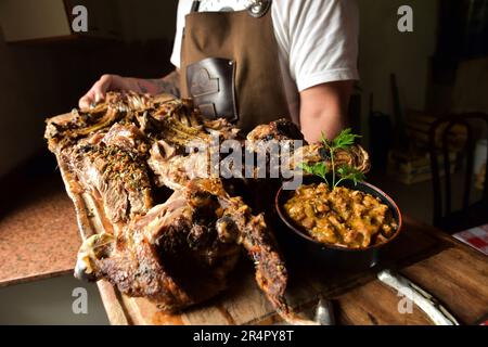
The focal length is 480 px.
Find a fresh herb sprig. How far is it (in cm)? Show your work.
Position in the image: (341, 170)
Edges: (329, 185), (348, 128)
Apparent size = sqrt((348 - 329)^2 + (185 - 128)^2) = 60 px
Real size: about 8.3 cm
Depth = focal length * real size / apparent size = 480 * 8.3 / 60 = 66.4 cm
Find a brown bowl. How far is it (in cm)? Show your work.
Position in the image: (335, 251)
Edges: (283, 223), (394, 239)
Apparent size = sqrt((394 - 283)^2 + (239 - 223)^2) = 112 px
Real size: about 14.0 cm
Depth = focal length * real size / apparent size = 480 * 14.0 / 112 = 60.0 cm
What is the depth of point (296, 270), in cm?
64.9
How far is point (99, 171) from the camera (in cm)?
73.7
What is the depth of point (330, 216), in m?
0.631
